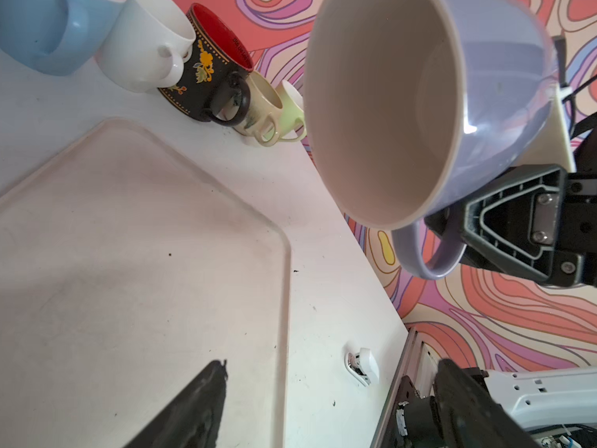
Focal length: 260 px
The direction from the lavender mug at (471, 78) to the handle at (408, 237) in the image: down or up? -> down
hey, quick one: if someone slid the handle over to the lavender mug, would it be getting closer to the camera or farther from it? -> closer
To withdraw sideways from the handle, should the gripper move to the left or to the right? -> left
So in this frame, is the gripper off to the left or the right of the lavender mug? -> left
